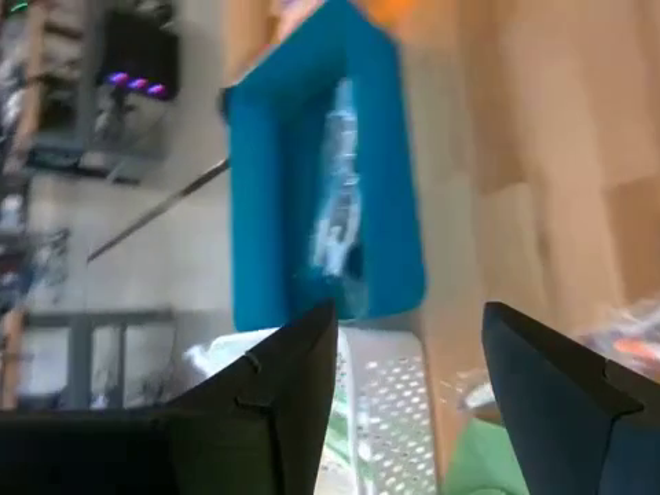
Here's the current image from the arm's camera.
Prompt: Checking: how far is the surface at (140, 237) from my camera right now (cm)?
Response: I'd estimate 365.5 centimeters.

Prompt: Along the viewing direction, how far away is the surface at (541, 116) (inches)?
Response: About 10.7 inches from the camera.

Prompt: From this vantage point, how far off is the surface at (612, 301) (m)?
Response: Maybe 0.229 meters.

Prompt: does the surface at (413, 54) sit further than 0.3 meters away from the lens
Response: yes

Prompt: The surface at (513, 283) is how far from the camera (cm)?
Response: Looks like 27.6 centimeters.

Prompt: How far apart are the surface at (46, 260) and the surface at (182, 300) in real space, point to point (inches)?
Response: roughly 79.0 inches

